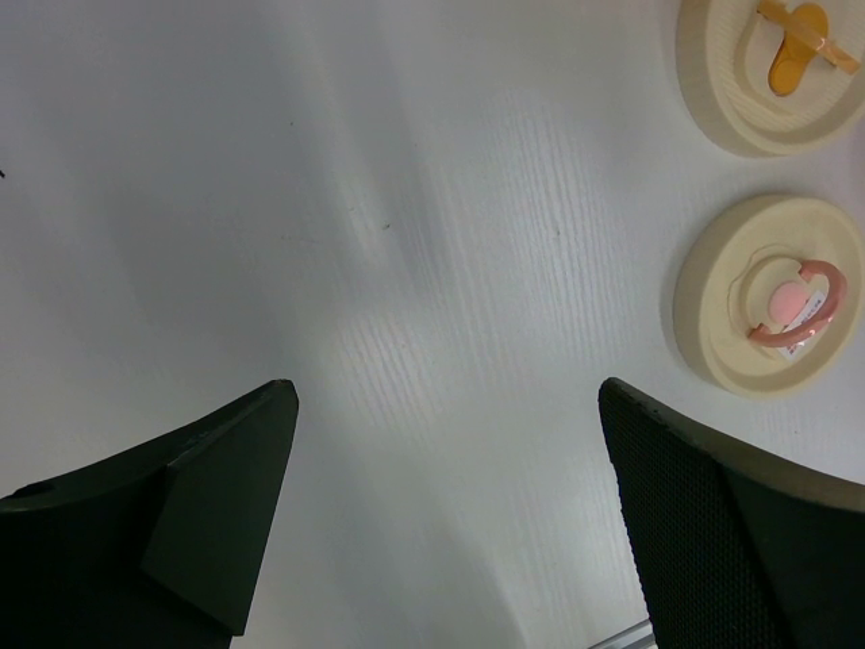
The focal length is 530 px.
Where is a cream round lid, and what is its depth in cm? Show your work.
Position in the image: (767, 307)
Edge pixels: (757, 397), (780, 197)
Size in the image = √((780 − 757)² + (397 − 197)²) = 201 px
True size ≈ 11.2 cm
Distance from the camera = focal length × true size ÷ size in the image = 530 × 11.2 ÷ 201 = 29.5 cm
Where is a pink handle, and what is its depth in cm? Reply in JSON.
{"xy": [812, 267], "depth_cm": 28.3}
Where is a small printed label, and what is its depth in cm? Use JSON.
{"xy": [791, 352], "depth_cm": 29.9}
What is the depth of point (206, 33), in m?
0.205
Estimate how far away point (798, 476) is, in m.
0.080
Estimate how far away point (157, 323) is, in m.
0.227
